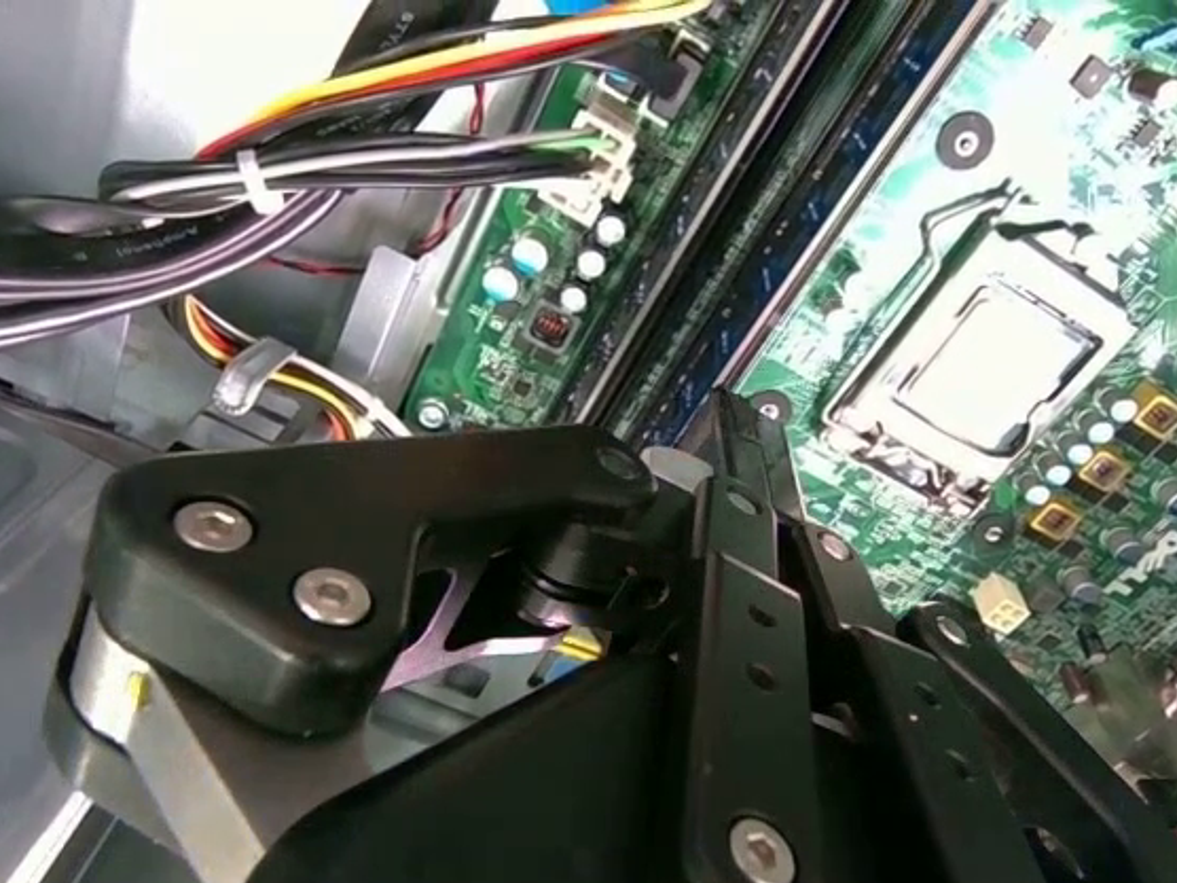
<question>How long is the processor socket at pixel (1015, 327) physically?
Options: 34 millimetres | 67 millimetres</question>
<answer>67 millimetres</answer>
